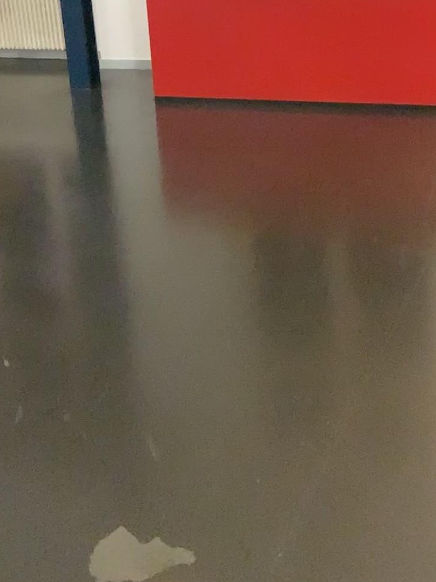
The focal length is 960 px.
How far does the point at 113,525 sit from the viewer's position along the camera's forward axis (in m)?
2.34

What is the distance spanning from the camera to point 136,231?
4.13m

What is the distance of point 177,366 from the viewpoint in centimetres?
302

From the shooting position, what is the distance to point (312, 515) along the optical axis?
7.60 ft

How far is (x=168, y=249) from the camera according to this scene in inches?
154

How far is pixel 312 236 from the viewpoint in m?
3.98

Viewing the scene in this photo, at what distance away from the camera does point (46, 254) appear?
155 inches

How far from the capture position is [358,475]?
8.04 feet

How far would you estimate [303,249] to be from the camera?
12.7ft
